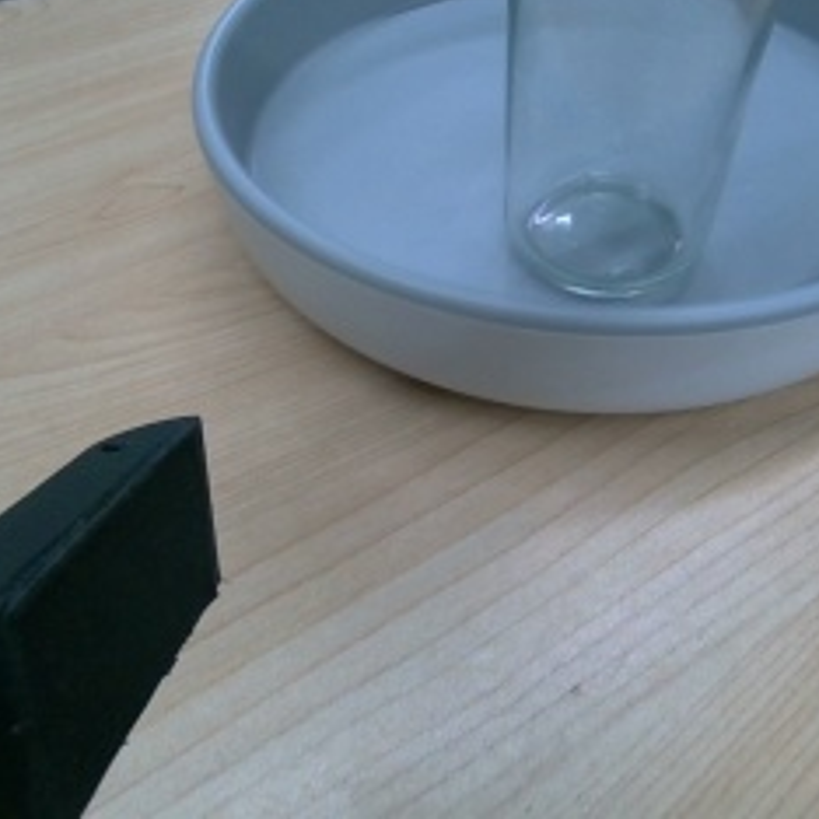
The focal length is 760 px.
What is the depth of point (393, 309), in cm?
17.7
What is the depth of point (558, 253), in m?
0.203
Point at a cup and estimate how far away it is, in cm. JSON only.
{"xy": [635, 50], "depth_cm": 15.5}
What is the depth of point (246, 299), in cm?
23.6
